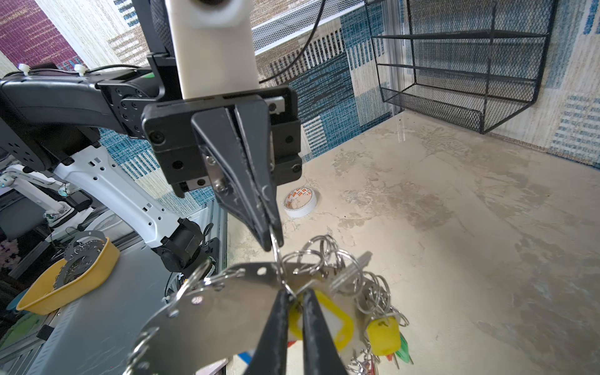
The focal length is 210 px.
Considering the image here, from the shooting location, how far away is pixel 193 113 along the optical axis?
123 millimetres

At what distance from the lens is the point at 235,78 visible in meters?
0.140

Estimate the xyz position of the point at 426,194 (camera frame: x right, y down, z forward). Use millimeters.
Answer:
(279, 20, 453)

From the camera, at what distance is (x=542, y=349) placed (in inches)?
9.40

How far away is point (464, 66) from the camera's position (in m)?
0.525

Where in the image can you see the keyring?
(220, 312)

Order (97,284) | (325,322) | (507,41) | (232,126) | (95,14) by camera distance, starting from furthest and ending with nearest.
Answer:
(97,284) > (95,14) > (507,41) > (232,126) > (325,322)

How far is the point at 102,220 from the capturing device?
86.2 centimetres

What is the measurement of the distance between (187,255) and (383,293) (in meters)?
0.432

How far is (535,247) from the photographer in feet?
1.024

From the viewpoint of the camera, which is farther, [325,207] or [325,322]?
[325,207]

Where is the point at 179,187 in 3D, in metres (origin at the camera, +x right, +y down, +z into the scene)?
(-0.086, 0.002, 0.155)

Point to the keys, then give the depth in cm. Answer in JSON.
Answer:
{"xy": [337, 324], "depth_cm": 10.5}

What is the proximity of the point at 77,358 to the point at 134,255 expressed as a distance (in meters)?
0.272

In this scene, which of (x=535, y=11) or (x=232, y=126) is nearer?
(x=232, y=126)

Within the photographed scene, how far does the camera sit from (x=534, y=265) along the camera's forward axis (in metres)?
0.297

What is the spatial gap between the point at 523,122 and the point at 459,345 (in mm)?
475

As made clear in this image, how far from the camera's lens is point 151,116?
11.8 cm

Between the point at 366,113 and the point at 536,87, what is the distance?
449 millimetres
